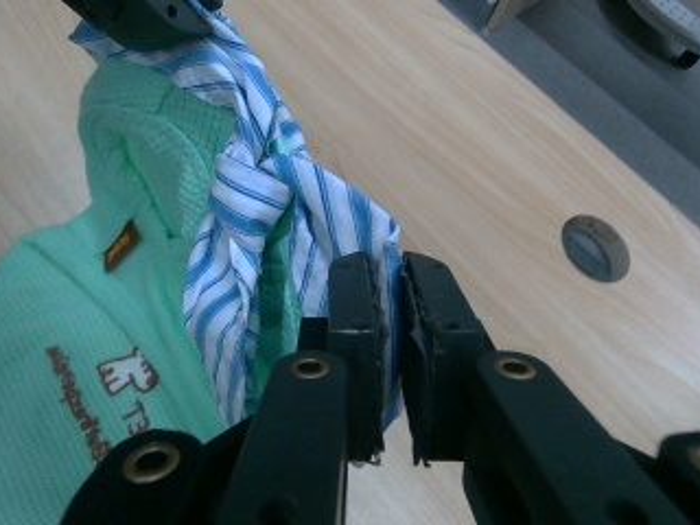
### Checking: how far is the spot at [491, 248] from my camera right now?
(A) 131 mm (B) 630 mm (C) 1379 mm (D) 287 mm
D

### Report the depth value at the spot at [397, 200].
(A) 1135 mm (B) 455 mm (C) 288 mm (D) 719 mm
C

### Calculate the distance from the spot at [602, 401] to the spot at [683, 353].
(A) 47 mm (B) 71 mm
B

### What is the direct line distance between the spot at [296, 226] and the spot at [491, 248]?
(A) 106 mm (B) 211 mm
B

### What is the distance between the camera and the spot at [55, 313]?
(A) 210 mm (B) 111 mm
A

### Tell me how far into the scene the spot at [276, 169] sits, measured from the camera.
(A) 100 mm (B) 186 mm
A

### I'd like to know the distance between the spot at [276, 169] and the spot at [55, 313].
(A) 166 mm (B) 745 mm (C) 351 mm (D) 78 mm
A

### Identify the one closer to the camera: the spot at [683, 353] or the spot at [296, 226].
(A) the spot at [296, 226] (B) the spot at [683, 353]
A

